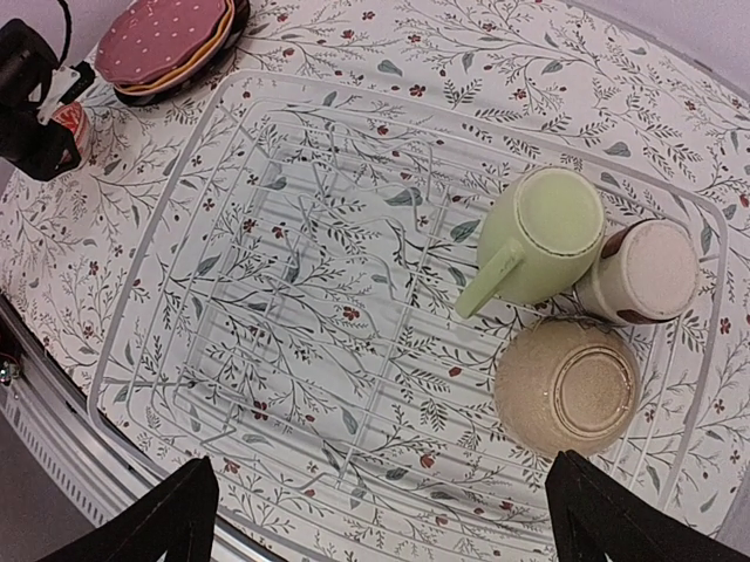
For the small white cup at [641, 281] to get to the dish rack at [287, 342], it must be dragged across the image to the left.
In camera directions, the pale green cup at [543, 231] must be moved to the small white cup at [641, 281] by 2.7 inches to the right, 1.1 inches down and 0.0 inches forward.
Pushing the pale green cup at [543, 231] to the dish rack at [287, 342] moves it, in depth from the camera, farther
If the dish rack at [287, 342] were picked up and set down at the tan bowl at [566, 375], it would have traveled across the image to the right.
Camera depth of the dish rack at [287, 342] relative to the tan bowl at [566, 375]: farther.
Considering only the image's vertical axis, the way the pale green cup at [543, 231] lies from the tan bowl at [566, 375] is up.
